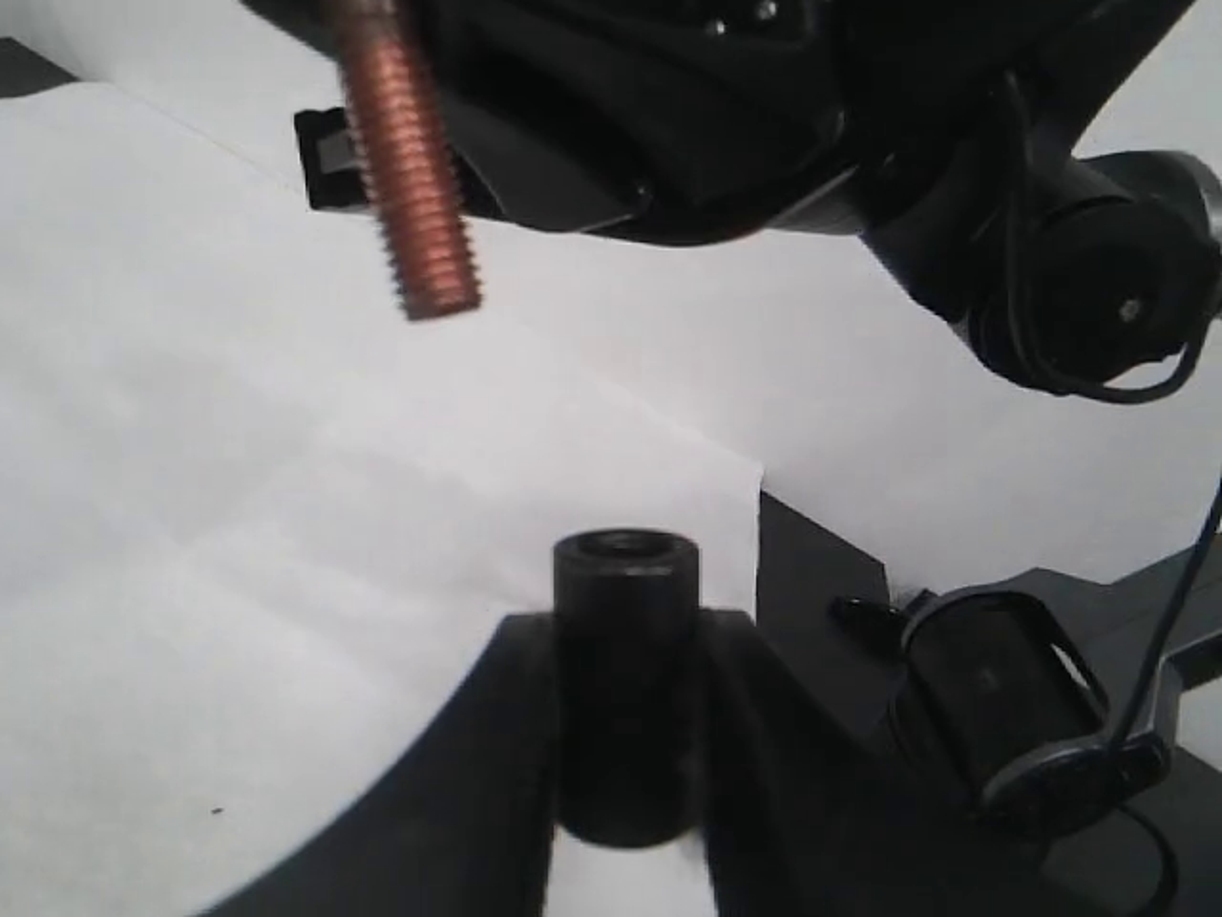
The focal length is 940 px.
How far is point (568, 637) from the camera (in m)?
0.11
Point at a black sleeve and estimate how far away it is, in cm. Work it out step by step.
Location: (627, 686)
Edges: (626, 528), (626, 847)
Apparent span = 847 − 528 = 319 px
Actual span ≈ 3.8 cm
Depth = focal length × actual span ÷ apparent span = 940 × 3.8 ÷ 319 = 11.2 cm
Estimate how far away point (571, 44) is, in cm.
14.4
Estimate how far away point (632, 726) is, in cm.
10.5
